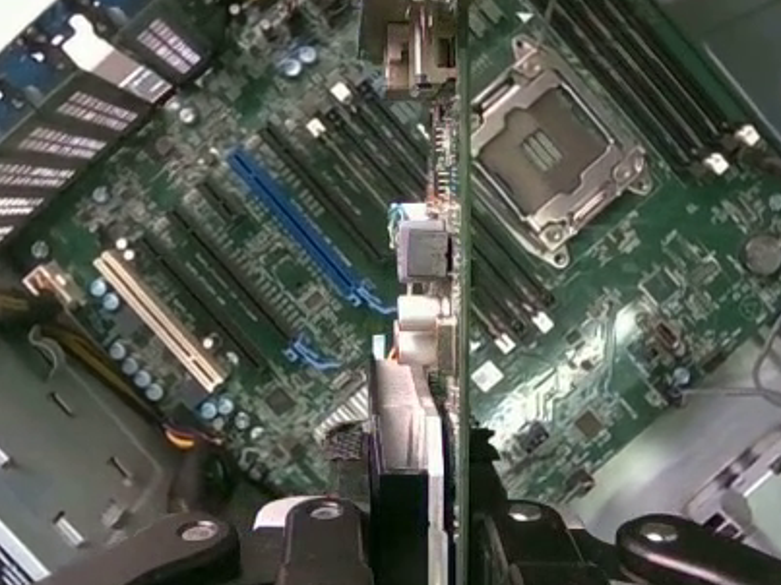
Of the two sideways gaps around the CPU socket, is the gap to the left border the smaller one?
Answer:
no
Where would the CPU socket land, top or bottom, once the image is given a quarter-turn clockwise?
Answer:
bottom
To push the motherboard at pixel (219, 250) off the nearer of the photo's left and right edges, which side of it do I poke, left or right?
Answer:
right
